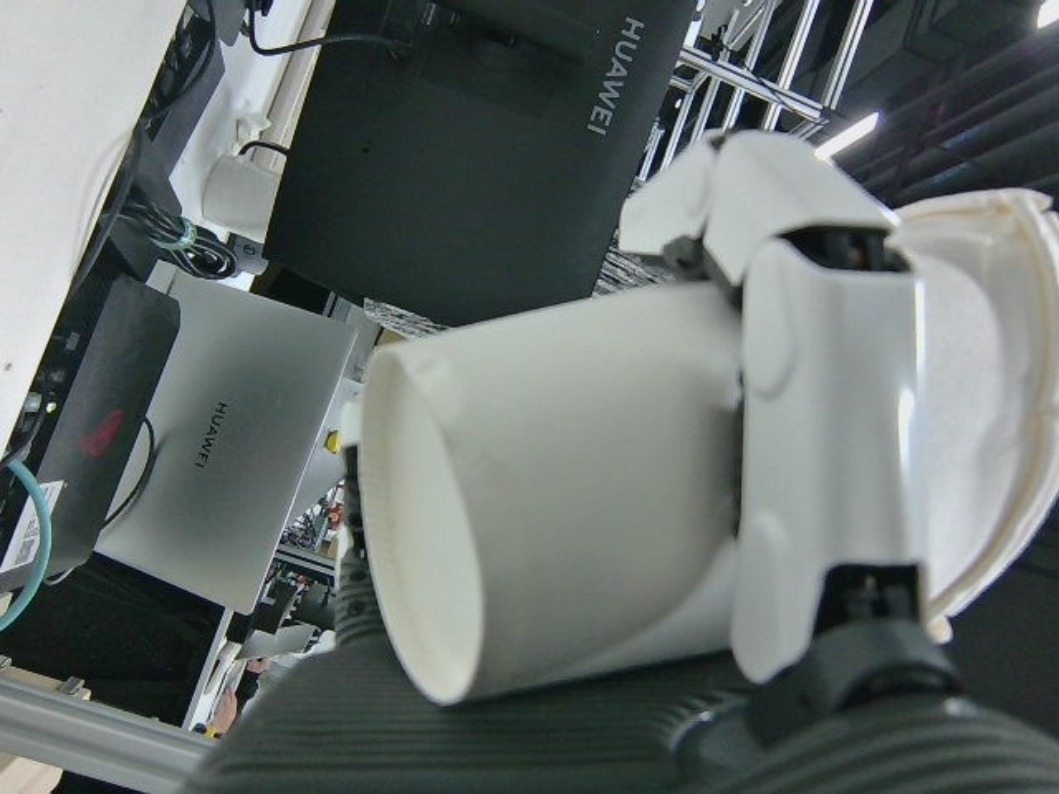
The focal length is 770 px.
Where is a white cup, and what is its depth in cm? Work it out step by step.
Position in the image: (550, 454)
Endpoints: (529, 313), (601, 672)
Size in pixels = sqrt((601 - 529)**2 + (672 - 313)**2) = 366 px
Physical size ~ 5.0 cm
Distance = focal length * physical size / size in pixels = 770 * 5.0 / 366 = 10.5 cm
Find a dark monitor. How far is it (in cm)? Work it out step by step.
Position in the image: (457, 174)
Endpoints: (312, 85), (629, 184)
Size in pixels = sqrt((629 - 312)**2 + (184 - 85)**2) = 332 px
Physical size ~ 31.0 cm
Distance = focal length * physical size / size in pixels = 770 * 31.0 / 332 = 71.9 cm
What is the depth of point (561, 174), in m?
0.71
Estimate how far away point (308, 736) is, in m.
0.10
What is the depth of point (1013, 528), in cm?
12.8
